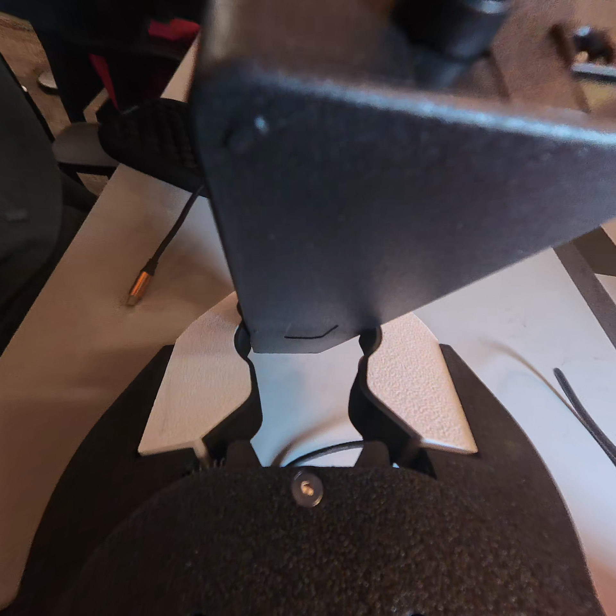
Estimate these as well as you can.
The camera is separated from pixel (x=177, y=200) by 269 mm.
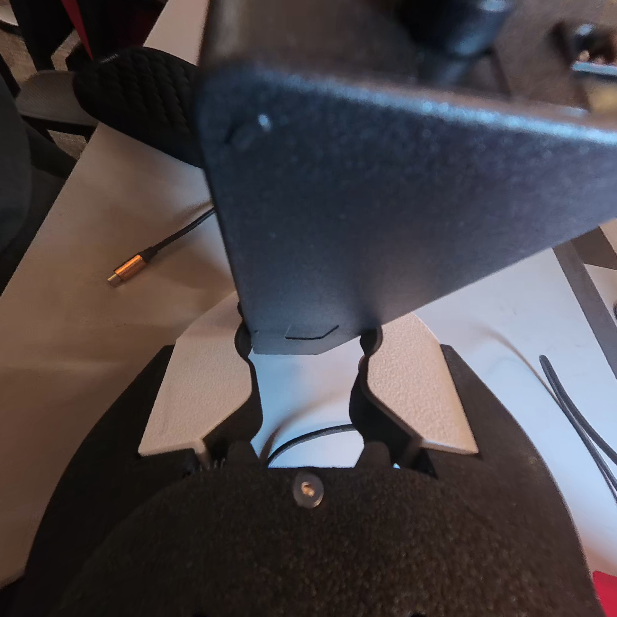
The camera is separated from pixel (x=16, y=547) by 128 mm.
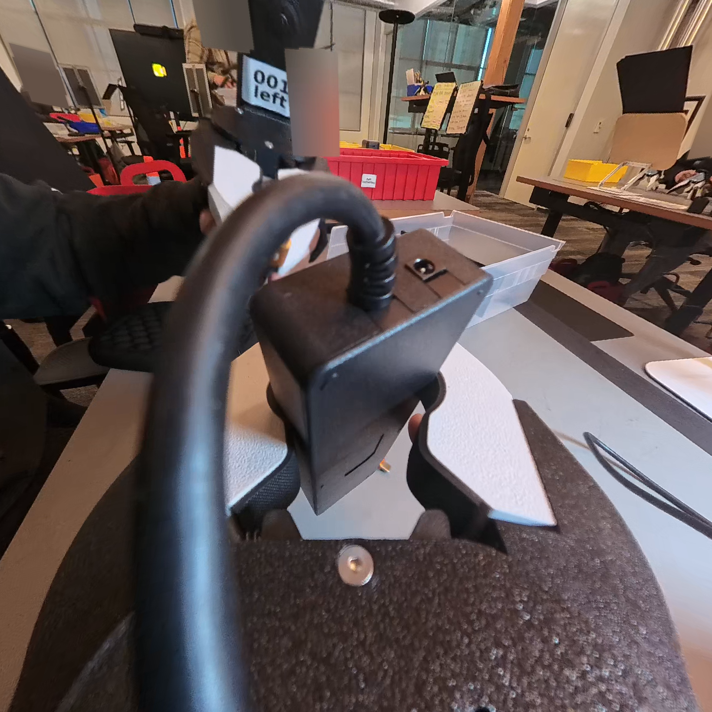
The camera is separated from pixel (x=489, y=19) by 4773 mm.
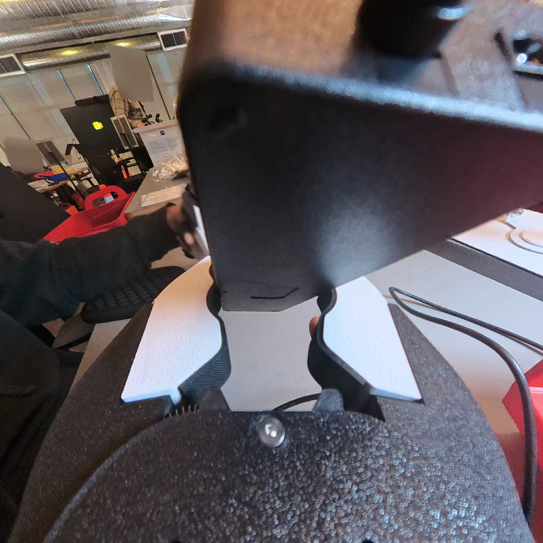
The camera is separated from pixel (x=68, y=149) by 4179 mm.
